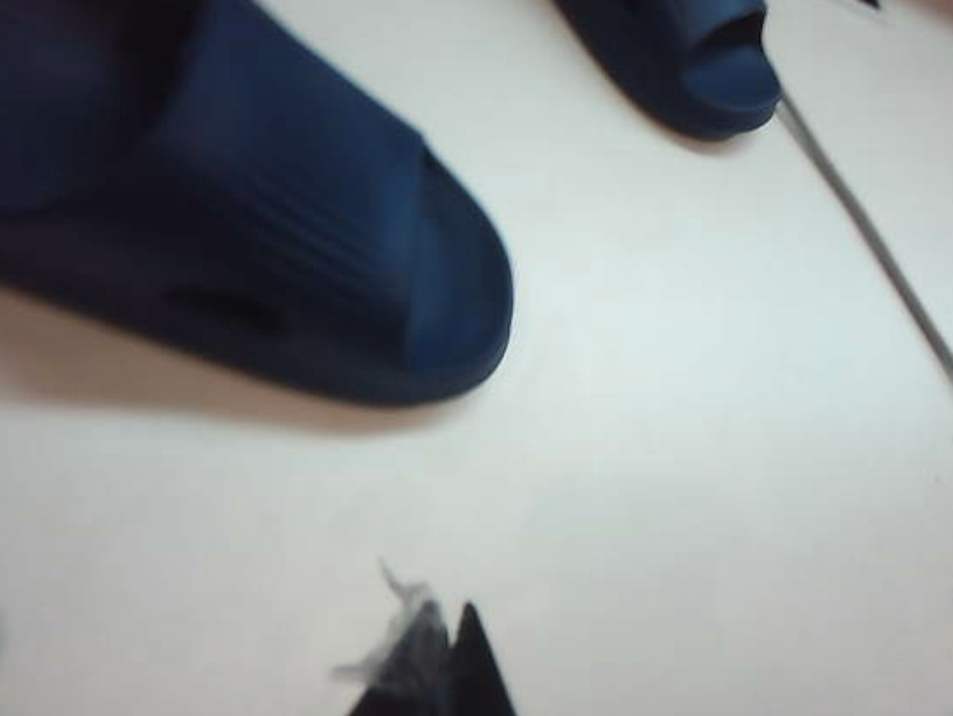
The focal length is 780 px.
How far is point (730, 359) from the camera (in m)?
0.394
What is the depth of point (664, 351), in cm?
37.3
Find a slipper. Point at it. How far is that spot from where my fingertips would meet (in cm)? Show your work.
Where the fingertips would meet: pixel (445, 633), depth ≈ 9.5 cm
Slipper: pixel (170, 172), depth ≈ 21.1 cm
Ahead = object depth − fingertip depth = 21.1 − 9.5 = 11.6 cm
Right of the fingertips ≈ -8.5 cm
Down from the fingertips ≈ -7.7 cm
Total distance = √(ahead² + right² + down²) = √(11.6² + (-8.5)² + (-7.7)²) = 16.3 cm
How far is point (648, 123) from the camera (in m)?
0.437
